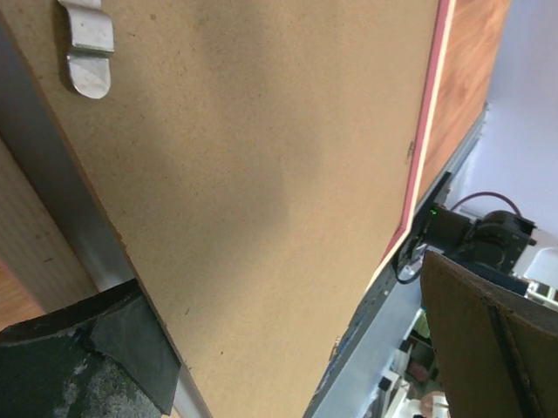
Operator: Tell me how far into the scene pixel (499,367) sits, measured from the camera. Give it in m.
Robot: roughly 0.082 meters
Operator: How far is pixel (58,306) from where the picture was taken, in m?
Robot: roughly 0.120 meters
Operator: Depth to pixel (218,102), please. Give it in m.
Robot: roughly 0.132 meters
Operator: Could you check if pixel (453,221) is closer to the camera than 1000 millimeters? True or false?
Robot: true
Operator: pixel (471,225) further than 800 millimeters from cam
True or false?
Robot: false
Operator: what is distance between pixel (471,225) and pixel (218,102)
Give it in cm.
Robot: roughly 50.8 centimeters
